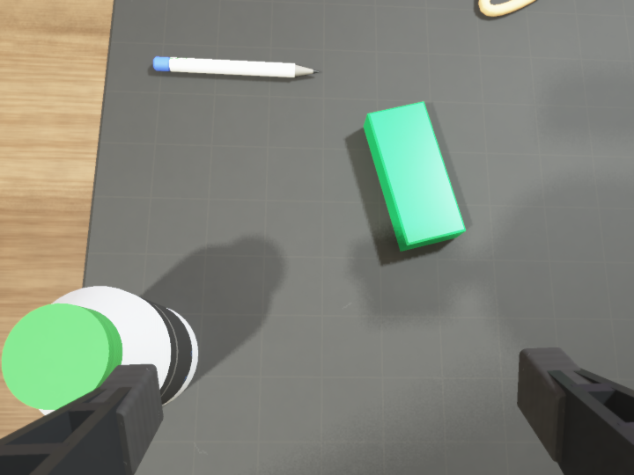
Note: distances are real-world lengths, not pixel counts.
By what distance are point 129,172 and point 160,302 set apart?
6.8cm

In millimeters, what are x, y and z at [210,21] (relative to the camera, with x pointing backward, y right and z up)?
(-286, -58, 118)

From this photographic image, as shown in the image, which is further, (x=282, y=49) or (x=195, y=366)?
(x=282, y=49)

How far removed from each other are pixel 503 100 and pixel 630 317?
0.13 metres

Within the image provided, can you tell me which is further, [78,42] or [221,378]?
[78,42]

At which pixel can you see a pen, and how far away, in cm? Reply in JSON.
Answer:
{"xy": [230, 67], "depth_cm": 27.4}

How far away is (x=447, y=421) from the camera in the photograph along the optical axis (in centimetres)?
24.6

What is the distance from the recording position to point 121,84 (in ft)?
0.90

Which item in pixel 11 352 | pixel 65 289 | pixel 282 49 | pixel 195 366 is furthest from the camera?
pixel 65 289

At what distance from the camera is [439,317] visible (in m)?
0.26

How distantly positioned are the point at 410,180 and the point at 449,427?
118 mm

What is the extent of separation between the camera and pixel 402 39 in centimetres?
29.0

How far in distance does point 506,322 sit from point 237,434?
0.14 m

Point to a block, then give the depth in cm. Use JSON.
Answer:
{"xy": [413, 176], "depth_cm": 25.4}

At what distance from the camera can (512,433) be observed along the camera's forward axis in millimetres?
246

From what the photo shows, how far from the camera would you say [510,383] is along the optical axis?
251 millimetres

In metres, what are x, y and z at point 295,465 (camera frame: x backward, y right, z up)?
(-0.238, -0.010, -0.104)

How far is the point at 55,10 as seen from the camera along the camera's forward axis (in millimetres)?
1028

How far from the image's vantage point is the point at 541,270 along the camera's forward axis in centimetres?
26.4

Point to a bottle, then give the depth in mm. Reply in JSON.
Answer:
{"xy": [93, 345], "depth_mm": 152}
